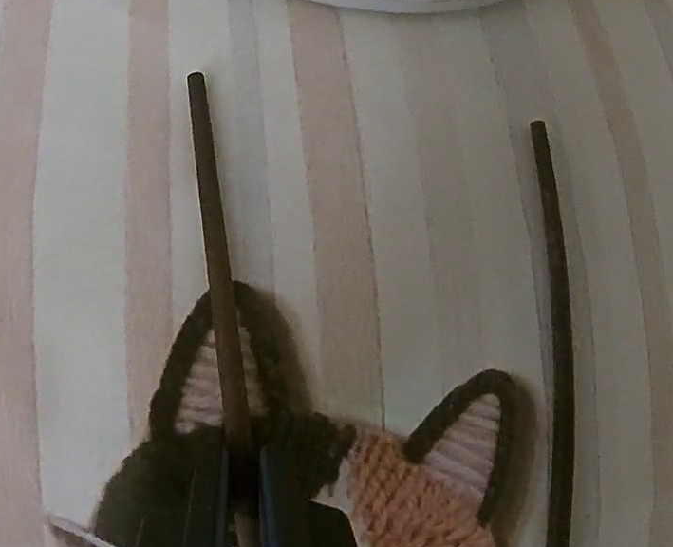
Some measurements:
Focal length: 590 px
Compute the depth of the surface at (218, 46) in camera coordinates. A rough figure will do.
=> 0.14 m
Compute the depth of the surface at (254, 165) in camera coordinates. A rough figure will do.
=> 0.13 m
Compute the depth of the surface at (604, 84) in camera coordinates. A rough figure will do.
=> 0.16 m
Compute the depth of the surface at (381, 539) in camera coordinates. A rough figure will do.
=> 0.12 m
Compute the depth of the surface at (635, 529) in camera coordinates. A rough figure will do.
=> 0.13 m
Compute the depth of the surface at (224, 506) in camera coordinates. A rough figure will do.
=> 0.09 m
Tell me the distance between the camera and the surface at (233, 502). A rough figure will do.
=> 0.11 m
